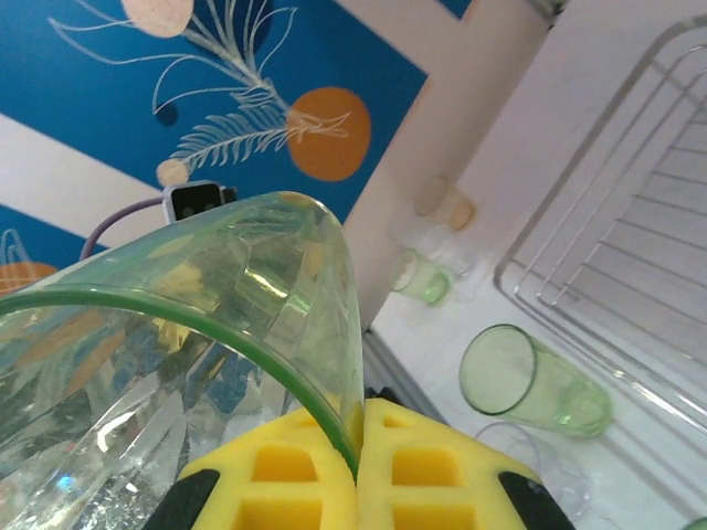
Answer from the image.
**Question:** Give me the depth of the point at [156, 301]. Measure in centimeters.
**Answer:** 6.1 cm

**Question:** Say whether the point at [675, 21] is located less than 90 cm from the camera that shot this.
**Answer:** yes

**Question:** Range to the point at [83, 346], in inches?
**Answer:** 4.3 in

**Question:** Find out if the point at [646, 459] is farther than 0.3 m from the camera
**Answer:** yes

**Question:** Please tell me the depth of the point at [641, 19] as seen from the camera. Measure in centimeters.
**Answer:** 59.9 cm

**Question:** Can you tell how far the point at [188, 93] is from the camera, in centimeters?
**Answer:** 68.0 cm

